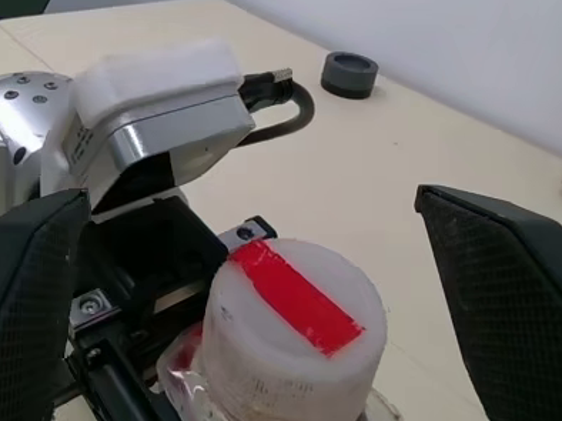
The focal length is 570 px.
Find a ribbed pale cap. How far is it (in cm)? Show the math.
Pixel: (300, 337)
Edges: (204, 318), (378, 366)
Span in pixels = sqrt((378 - 204)^2 + (366 - 318)^2) = 180 px
Actual span: about 3.9 cm
Depth = focal length * actual span / span in pixels = 570 * 3.9 / 180 = 12.3 cm
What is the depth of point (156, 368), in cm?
16.1
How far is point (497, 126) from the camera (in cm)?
67.8
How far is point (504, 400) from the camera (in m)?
0.076
